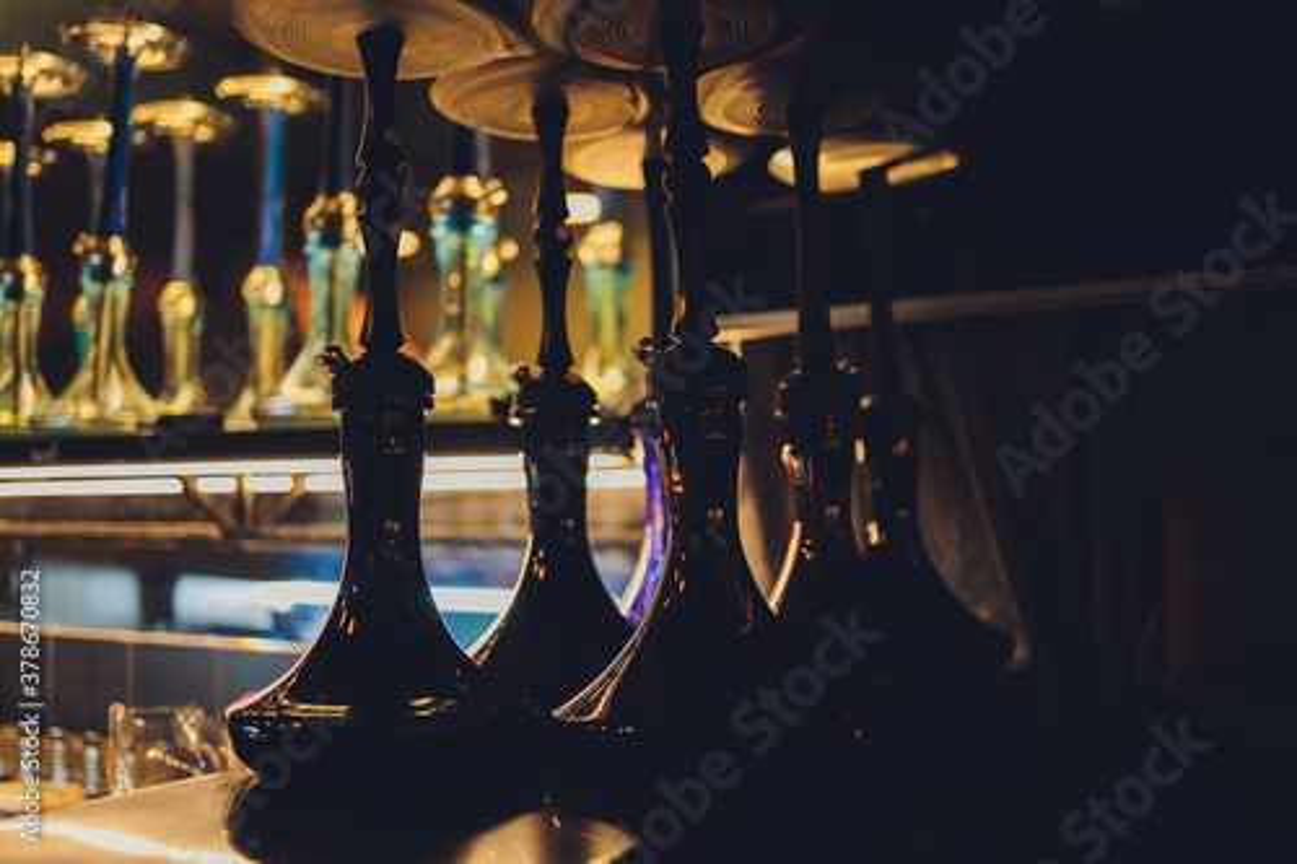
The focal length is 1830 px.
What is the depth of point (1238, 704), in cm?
176.7
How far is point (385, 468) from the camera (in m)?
1.191
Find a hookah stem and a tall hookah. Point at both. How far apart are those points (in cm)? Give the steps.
Hookah stem: at (382, 188), depth ≈ 120.7 cm
Tall hookah: at (551, 400), depth ≈ 138.7 cm
Offset across the image ≈ 17.0 cm
Depth offset = 138.7 − 120.7 = 18.0 cm
Straight-line distance = √(offset across the image² + depth offset²) = √(17.0² + 18.0²) = 24.8 cm
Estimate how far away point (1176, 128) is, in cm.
182.3
